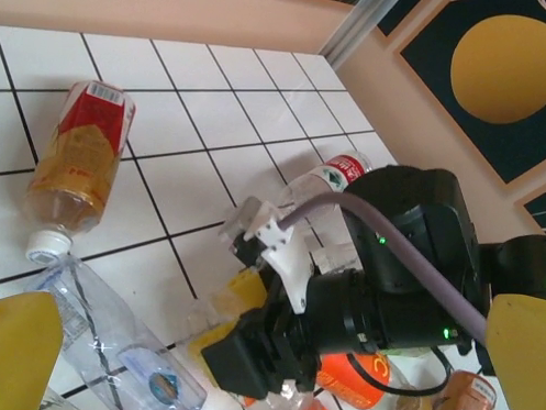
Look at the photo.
Input: Ignore everything else; how wide is the bottle seen at (73, 180)? A rough figure will do.
Output: ~6cm.
Input: Please report the distance between the lens and the bottle seen at (73, 180). A rough figure will do.
Output: ~36cm.
